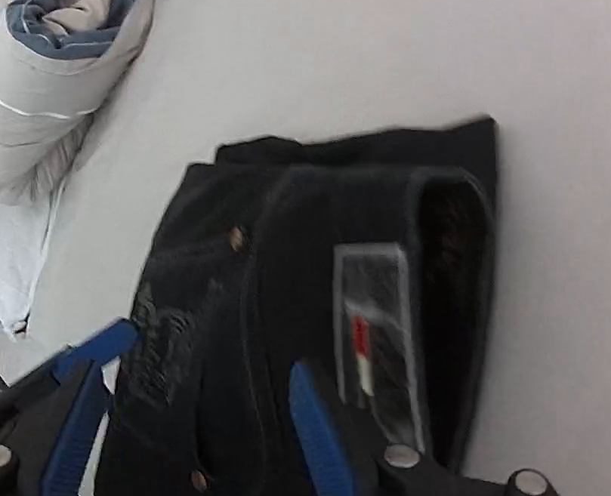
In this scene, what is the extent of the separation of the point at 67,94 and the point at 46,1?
0.600 ft

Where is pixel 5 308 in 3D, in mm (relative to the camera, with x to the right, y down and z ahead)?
(-637, 136, 849)

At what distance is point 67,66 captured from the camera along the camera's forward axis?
574 mm

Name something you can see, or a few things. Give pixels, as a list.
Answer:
- grey waist label (379, 329)

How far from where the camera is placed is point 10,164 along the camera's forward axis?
0.70m

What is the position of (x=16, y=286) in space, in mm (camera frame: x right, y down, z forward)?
(-595, 84, 836)

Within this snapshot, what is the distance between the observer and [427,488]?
0.07 metres

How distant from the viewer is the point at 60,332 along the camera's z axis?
59.9 centimetres

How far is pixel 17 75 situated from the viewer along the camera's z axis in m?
0.55

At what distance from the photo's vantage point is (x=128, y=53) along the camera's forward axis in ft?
2.17

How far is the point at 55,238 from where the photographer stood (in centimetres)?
77.4

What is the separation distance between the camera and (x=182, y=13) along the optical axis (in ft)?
1.84

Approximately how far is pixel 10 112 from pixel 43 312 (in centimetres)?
35.3
